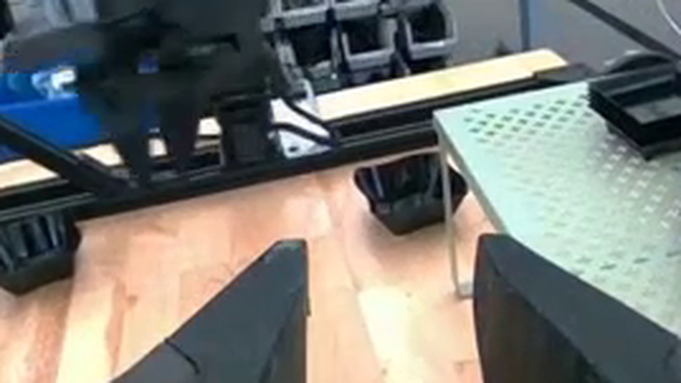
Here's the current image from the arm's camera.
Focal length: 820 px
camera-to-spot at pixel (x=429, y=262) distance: 66.8 cm
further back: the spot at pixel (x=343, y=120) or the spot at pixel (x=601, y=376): the spot at pixel (x=343, y=120)
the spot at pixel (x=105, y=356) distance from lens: 62.1 cm
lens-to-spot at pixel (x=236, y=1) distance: 49.5 cm
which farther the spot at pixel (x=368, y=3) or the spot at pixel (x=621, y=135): the spot at pixel (x=368, y=3)
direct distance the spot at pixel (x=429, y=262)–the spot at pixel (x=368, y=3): 173.1 cm
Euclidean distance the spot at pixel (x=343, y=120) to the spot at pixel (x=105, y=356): 37.0 cm
